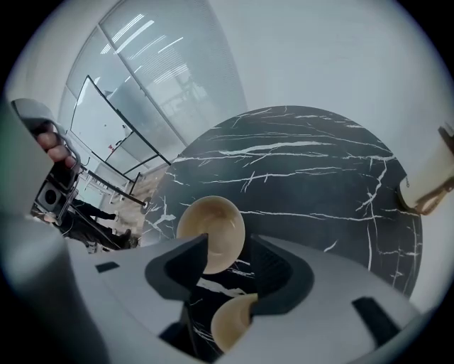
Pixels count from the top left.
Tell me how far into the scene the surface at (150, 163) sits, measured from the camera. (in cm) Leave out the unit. 188.2
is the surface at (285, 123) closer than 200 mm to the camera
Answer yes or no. no
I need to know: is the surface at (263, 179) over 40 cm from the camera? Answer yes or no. no
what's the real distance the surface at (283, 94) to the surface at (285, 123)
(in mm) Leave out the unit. 990
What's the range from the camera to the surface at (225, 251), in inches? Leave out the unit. 6.5
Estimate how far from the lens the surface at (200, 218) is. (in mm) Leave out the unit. 194
